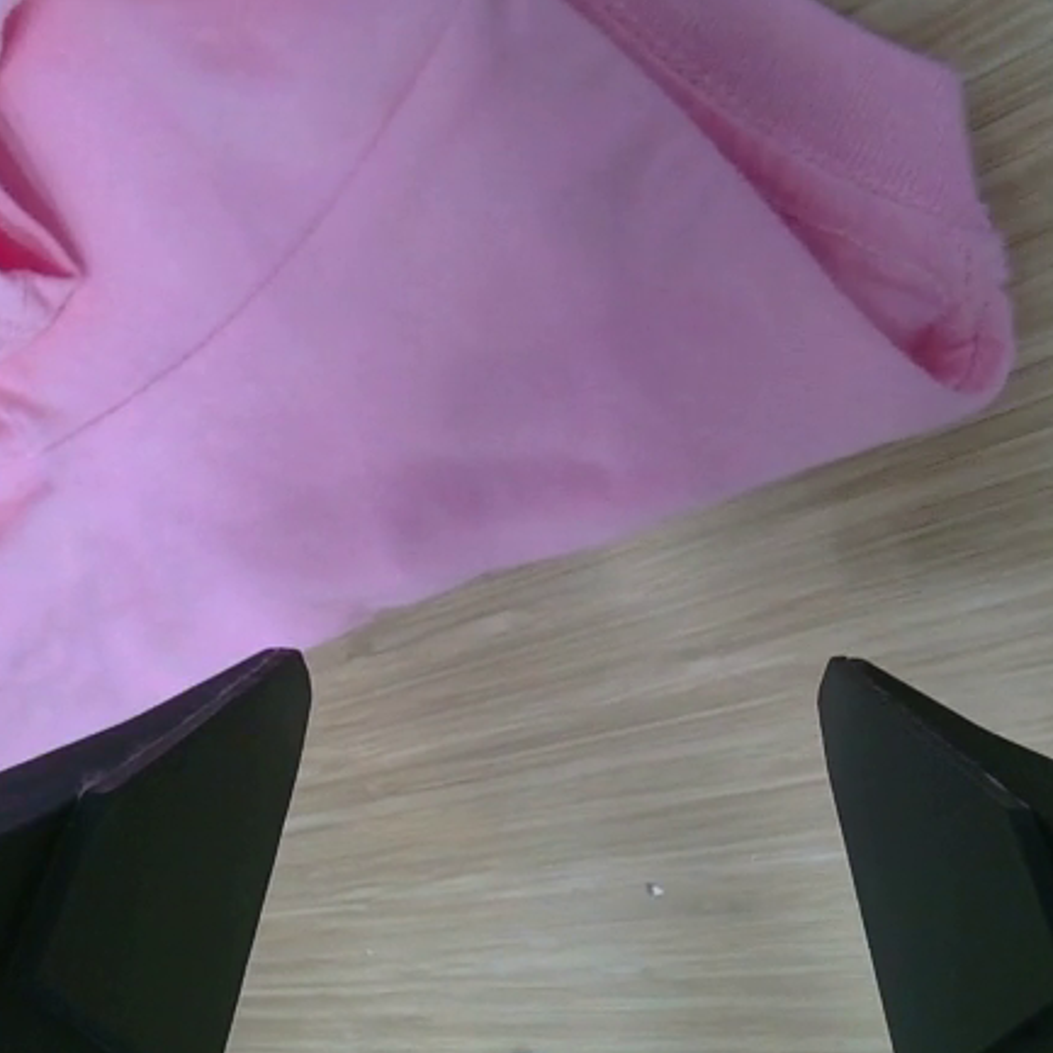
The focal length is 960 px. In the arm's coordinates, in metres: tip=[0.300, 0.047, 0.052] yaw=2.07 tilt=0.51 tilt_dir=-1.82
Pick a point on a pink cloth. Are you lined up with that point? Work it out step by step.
Pink cloth: pixel (244, 314)
Spot straight below the gripper: (638, 557)
Gap right in the picture ≈ -0.081 m
Gap up in the picture ≈ 0.037 m
Picture right, in the arm's axes = (cos(yaw), sin(yaw)) = (cos(2.07), sin(2.07)) = (-0.479, 0.878)
Picture up, in the arm's axes = (-sin(yaw), cos(yaw)) = (-0.878, -0.479)
Move = gap right × picture right + gap up × picture up = -0.081 × (-0.479, 0.878) + 0.037 × (-0.878, -0.479) = (0.006, -0.089) m
Target = tip + move = (0.300, 0.047) + (0.006, -0.089) = (0.306, -0.042) m
Length of the move = √(0.006² + (-0.089)²) = 0.089 m
Lined up (within 0.02 m)? 0.089 ≥ 0.02, so no
